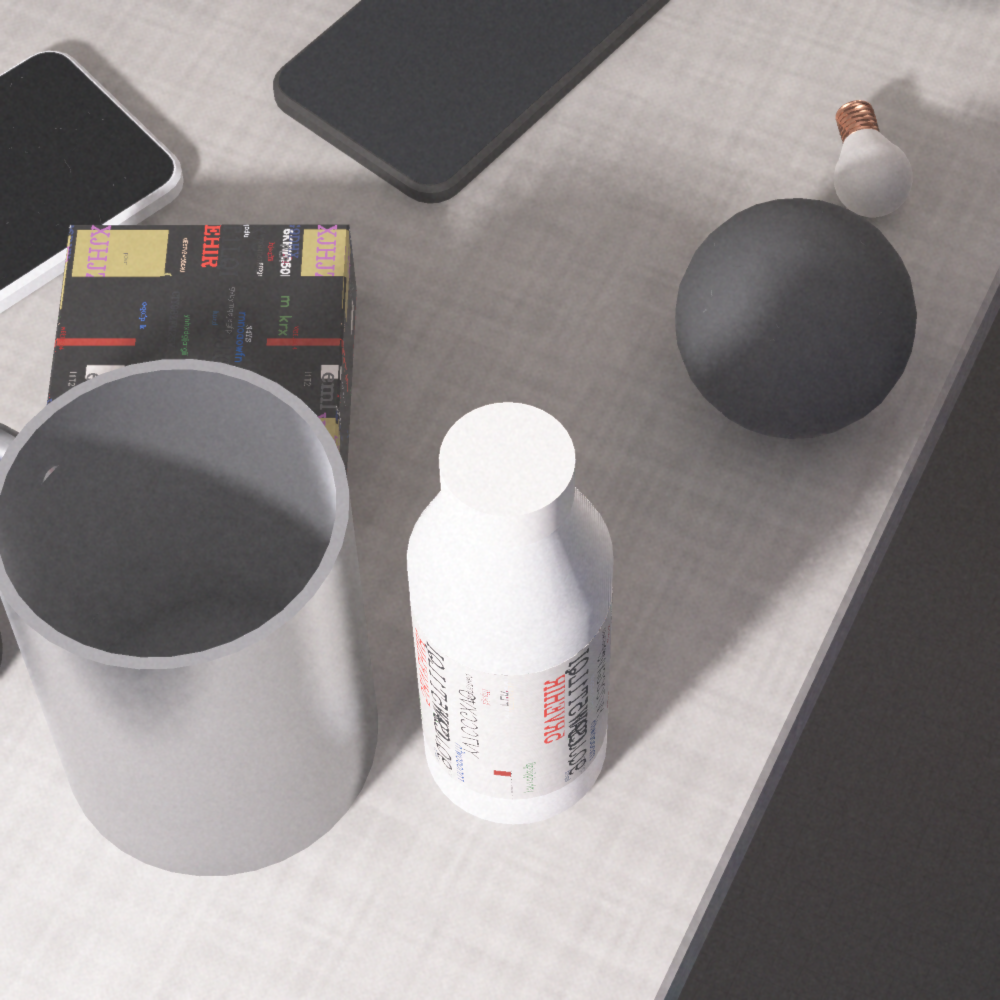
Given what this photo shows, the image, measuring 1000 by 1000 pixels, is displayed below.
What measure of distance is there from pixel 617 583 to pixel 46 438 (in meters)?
0.17

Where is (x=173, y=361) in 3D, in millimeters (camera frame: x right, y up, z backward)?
(-78, 33, -608)

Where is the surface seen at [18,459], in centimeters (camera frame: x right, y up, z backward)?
(-11.3, 0.9, -59.6)

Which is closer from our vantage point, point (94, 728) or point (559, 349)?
point (94, 728)

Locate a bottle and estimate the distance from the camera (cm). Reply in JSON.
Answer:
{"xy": [512, 619], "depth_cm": 57.9}

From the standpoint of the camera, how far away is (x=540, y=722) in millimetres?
617

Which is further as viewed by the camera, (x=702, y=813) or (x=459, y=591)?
(x=702, y=813)

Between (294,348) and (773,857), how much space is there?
829mm

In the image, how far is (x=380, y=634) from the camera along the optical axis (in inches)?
27.37

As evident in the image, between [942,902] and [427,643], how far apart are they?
0.91 metres

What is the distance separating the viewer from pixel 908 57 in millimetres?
803

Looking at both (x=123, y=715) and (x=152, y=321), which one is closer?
(x=123, y=715)

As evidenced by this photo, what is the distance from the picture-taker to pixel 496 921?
2.131ft

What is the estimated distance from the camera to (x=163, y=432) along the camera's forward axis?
0.63 m

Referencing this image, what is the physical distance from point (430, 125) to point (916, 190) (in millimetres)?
150

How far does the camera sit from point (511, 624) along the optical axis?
0.58 meters

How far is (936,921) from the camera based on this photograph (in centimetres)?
144.4

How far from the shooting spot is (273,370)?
2.305ft
